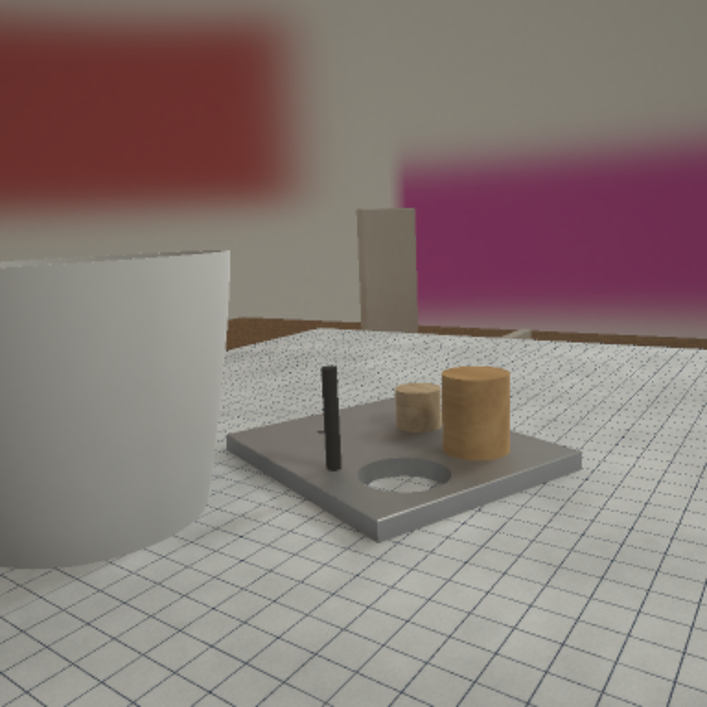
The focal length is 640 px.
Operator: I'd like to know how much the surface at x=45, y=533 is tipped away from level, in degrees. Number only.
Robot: 78
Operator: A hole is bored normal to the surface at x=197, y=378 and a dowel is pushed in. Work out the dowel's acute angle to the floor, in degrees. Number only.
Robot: 10
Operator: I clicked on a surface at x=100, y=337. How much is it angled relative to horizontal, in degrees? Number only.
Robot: 82
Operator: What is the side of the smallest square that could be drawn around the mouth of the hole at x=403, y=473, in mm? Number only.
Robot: 42
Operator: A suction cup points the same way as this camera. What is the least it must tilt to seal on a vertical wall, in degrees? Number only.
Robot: 11
